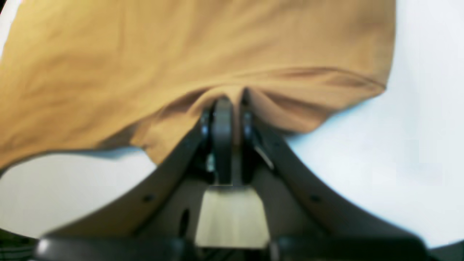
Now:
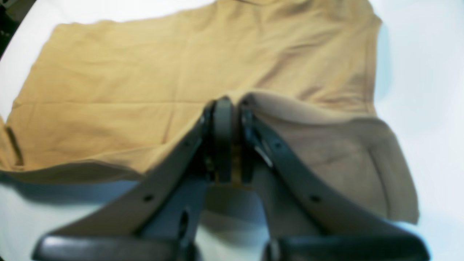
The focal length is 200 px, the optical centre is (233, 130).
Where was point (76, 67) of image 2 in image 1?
[28, 19]
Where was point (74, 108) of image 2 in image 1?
[35, 54]
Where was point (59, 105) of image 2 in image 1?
[22, 58]
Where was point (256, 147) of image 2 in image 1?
on the gripper
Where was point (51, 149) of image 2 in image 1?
[24, 99]
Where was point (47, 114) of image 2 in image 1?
[13, 72]
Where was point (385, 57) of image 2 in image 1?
out of view
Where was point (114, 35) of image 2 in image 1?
out of view
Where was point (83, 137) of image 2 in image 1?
[50, 75]
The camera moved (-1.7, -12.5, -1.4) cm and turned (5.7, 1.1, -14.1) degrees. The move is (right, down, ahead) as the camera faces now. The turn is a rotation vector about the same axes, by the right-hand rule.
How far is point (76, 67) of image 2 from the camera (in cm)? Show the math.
Match in image 1: (28, 19)
Lens distortion: too large to triangulate
Depth by eye ≈ 37.2 cm
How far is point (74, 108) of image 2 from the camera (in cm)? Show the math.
Match in image 1: (35, 54)
Lens distortion: small
Without the rotation = (35, 54) rotated by (-5.7, -1.1, 14.1) degrees = (58, 30)
Disparity in y = 30 - 108 = -78 px
Pixels from centre = 30 - 130 = -100 px
Depth = (focal length * move down - pixels from centre * move ahead) / disparity = (200 * (-12.5) - (-100) * (-1.4)) / (-78) = (-2500 - 140) / (-78) = -2640 / (-78) = 33.8 cm
